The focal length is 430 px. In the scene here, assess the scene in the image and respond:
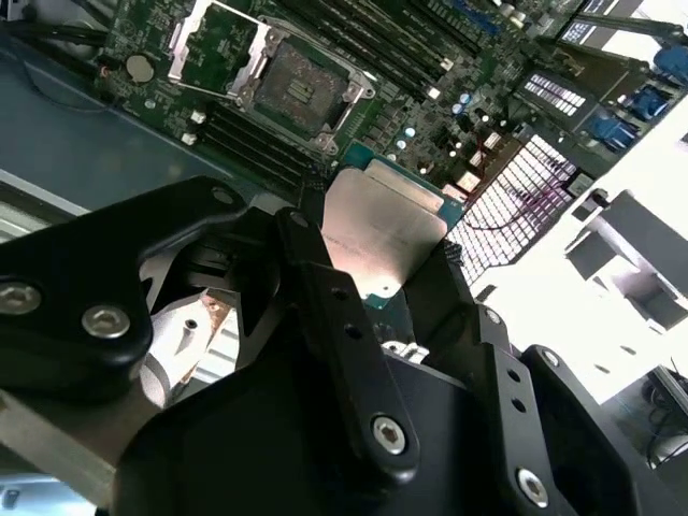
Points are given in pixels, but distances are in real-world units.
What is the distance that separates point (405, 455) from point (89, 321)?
0.050 metres

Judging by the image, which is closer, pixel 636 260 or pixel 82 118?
pixel 82 118

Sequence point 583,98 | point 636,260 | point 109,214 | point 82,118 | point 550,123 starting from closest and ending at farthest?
point 109,214, point 583,98, point 550,123, point 82,118, point 636,260

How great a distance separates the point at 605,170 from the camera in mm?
219

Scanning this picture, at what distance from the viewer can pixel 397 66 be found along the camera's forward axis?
1.071 ft

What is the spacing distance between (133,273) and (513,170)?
0.303 metres

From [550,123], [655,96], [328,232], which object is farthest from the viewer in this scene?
[550,123]

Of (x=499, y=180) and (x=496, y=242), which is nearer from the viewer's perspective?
(x=496, y=242)

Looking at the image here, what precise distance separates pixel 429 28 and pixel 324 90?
9.0 cm

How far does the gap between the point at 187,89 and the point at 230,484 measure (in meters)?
0.343

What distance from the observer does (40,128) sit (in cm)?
30.0

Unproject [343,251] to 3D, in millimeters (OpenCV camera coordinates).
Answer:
(0, -2, 147)

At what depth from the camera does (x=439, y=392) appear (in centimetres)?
8.5

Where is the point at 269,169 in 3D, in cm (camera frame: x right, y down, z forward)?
(-6.3, -7.6, 37.3)

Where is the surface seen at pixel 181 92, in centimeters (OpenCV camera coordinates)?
(-12.9, -13.0, 33.9)

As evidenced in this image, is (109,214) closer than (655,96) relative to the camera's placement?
Yes

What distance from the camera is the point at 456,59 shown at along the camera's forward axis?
0.323 m

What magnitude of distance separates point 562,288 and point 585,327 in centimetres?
7.1

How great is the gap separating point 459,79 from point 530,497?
32.6cm

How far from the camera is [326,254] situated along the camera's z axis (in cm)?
10.1

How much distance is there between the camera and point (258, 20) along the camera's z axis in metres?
0.291

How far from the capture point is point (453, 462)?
71 millimetres

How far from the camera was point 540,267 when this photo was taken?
24.6cm
